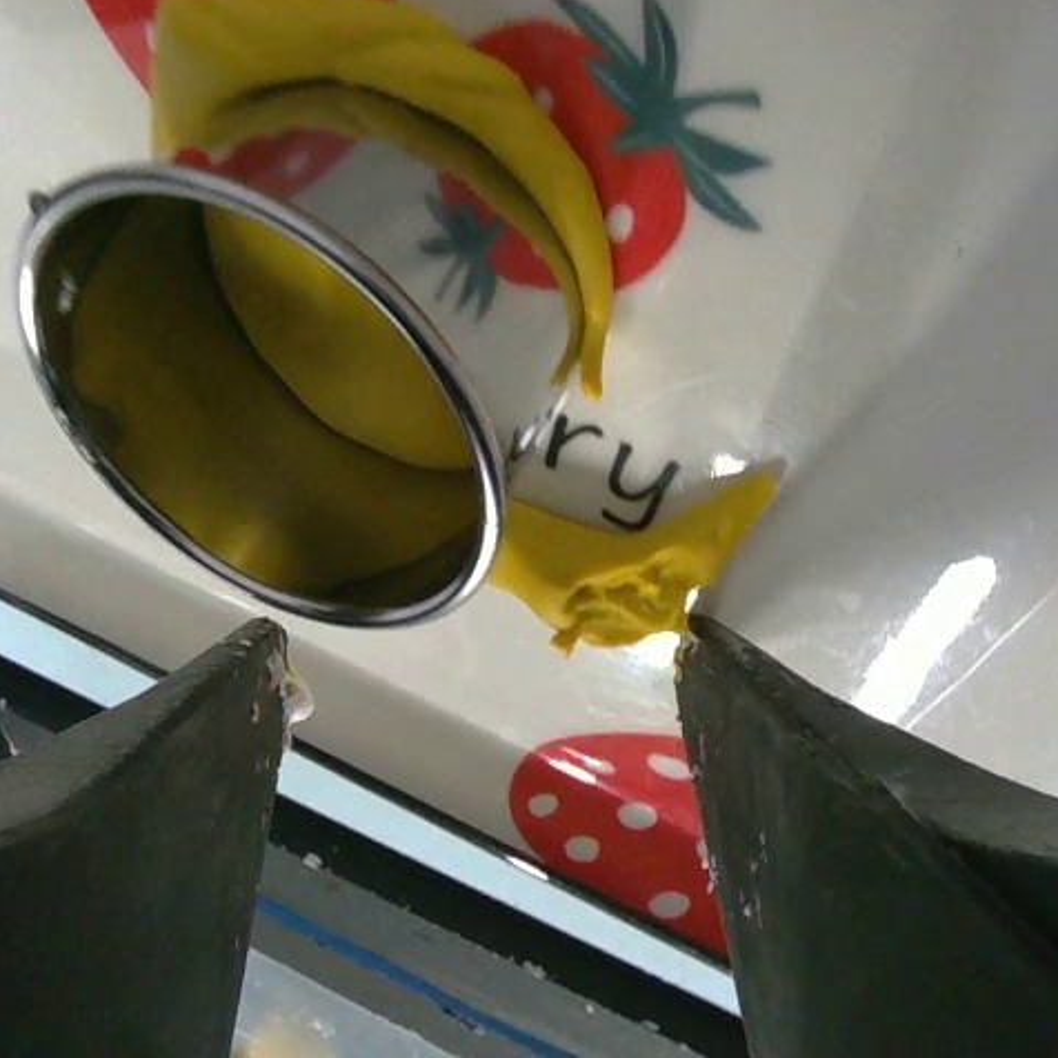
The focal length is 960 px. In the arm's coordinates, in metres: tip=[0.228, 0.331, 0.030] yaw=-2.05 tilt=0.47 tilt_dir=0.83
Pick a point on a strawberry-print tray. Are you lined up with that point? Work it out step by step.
Strawberry-print tray: at (1010, 223)
Where the gripper would land: (507, 598)
Gap right in the image ~ 0.050 m
Gap up in the image ~ 0.073 m
Image right, in the arm's axes = (cos(yaw), sin(yaw)) = (cos(-2.05), sin(-2.05)) = (-0.461, -0.887)
Image up, in the arm's axes = (-sin(yaw), cos(yaw)) = (0.887, -0.461)
Move = gap right * image right + gap up * image up = 0.050 * (-0.461, -0.887) + 0.073 * (0.887, -0.461) = (0.042, -0.078) m
Target = tip + move = (0.228, 0.331) + (0.042, -0.078) = (0.270, 0.253) m
Length of the move = sqrt(0.042**2 + (-0.078)**2) = 0.089 m
Lined up (within 0.02 m)? 0.089 >= 0.02, so no
